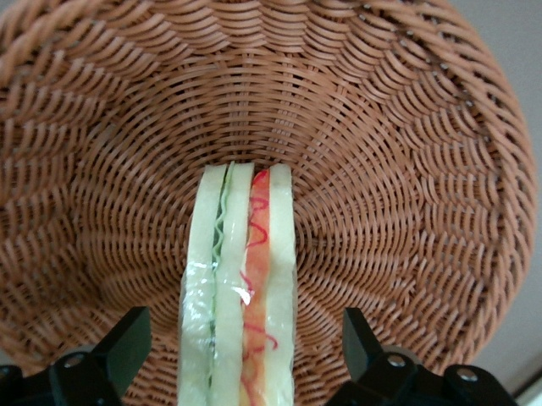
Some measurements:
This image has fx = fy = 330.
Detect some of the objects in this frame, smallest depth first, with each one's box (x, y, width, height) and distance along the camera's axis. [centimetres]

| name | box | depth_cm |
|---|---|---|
| wrapped sandwich | [178, 163, 118, 243] | 14.3 |
| brown wicker basket | [0, 0, 535, 405] | 19.0 |

